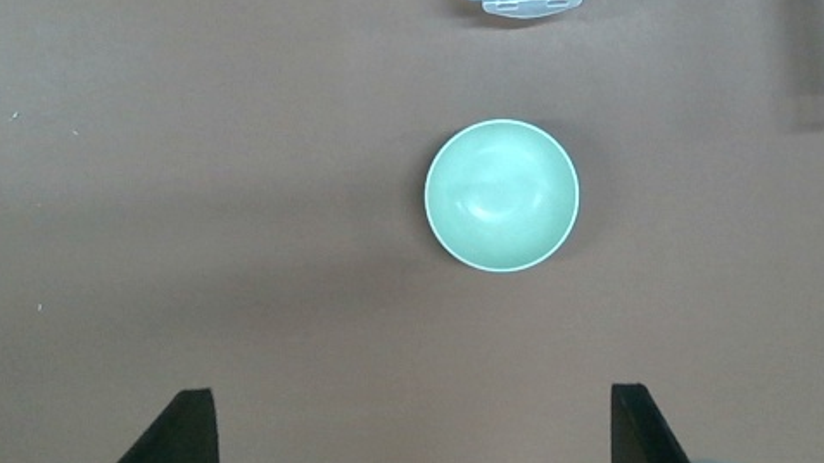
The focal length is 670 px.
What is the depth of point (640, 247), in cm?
63.4
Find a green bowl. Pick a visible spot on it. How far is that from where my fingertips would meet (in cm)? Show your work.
Where the fingertips would meet: at (414, 398), depth ~ 16.4 cm
Green bowl: at (501, 190), depth ~ 62.8 cm
Forward = object depth - fingertip depth = 62.8 - 16.4 = 46.4 cm
Right of the fingertips ~ 5.1 cm
Down from the fingertips ~ -2.6 cm
Distance = sqrt(forward**2 + right**2 + down**2) = sqrt(46.4**2 + 5.1**2 + (-2.6)**2) = 46.8 cm
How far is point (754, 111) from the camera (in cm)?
61.8
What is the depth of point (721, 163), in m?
0.624
